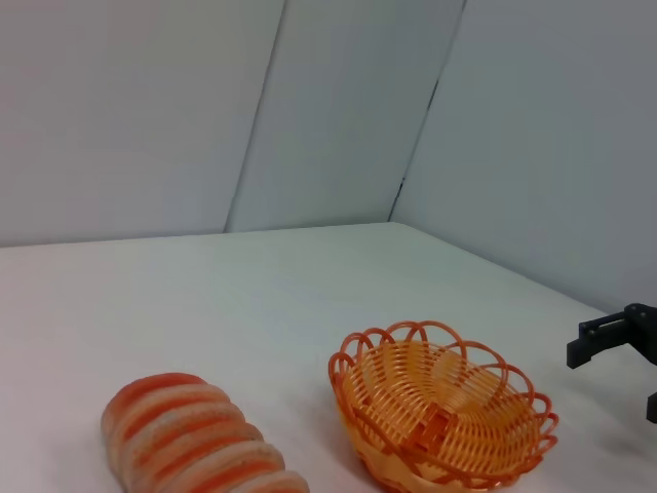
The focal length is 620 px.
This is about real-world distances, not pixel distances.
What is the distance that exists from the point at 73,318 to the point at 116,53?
196 millimetres

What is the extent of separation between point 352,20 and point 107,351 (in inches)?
18.04

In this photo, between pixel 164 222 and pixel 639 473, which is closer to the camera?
pixel 639 473

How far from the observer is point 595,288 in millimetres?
821

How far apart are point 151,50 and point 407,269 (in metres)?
0.376

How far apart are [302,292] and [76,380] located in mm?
250

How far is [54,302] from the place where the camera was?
40.2cm

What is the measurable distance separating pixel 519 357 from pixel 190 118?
36.0cm

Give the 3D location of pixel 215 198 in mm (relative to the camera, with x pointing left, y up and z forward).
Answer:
(103, 49, 606)

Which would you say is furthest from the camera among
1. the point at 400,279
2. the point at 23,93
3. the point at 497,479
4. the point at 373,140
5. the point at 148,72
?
the point at 373,140

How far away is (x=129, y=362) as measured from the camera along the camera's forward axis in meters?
0.364

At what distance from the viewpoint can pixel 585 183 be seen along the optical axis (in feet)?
2.667

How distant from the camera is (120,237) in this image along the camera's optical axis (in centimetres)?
53.2

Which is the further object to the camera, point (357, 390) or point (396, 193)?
point (396, 193)

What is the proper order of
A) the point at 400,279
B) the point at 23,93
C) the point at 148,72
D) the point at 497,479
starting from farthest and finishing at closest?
the point at 400,279 → the point at 148,72 → the point at 23,93 → the point at 497,479

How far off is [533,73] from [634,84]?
12.4cm

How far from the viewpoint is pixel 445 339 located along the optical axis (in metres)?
0.551

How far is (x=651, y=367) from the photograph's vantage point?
65.9 cm

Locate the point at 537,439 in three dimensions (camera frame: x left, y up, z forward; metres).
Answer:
(-0.124, -0.110, 0.364)

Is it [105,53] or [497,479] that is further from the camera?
[105,53]

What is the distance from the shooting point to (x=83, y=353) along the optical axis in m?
0.358

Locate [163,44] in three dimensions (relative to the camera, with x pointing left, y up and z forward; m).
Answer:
(0.122, 0.158, 0.486)

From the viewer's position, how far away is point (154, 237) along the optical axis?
0.563 meters
